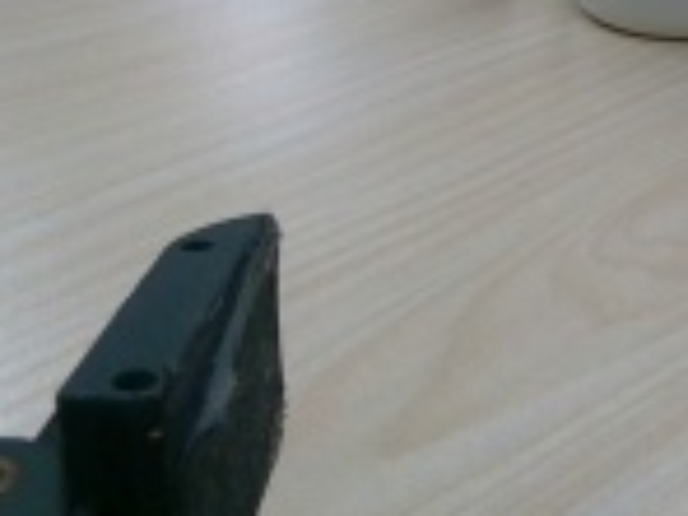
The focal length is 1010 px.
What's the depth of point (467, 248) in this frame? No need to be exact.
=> 0.23 metres.
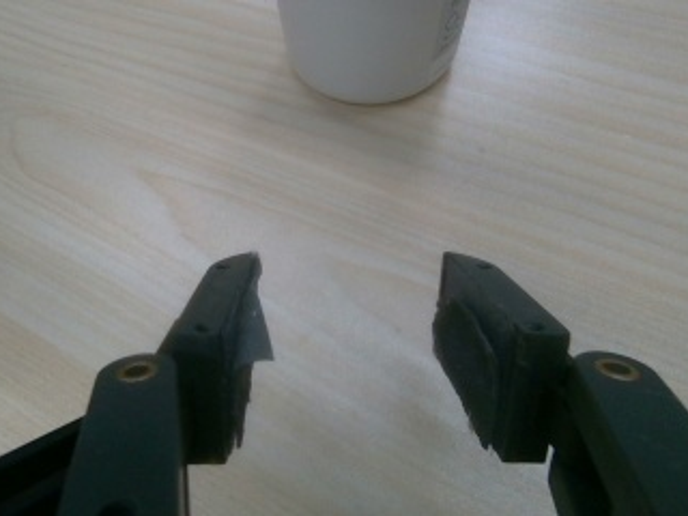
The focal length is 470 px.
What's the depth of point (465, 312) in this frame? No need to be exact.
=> 0.09 metres.
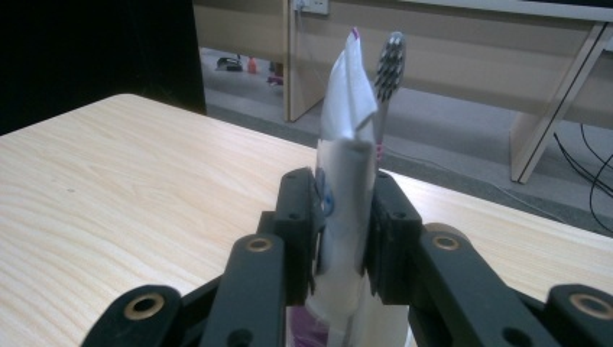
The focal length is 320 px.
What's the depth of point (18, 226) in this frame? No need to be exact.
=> 0.29 metres.
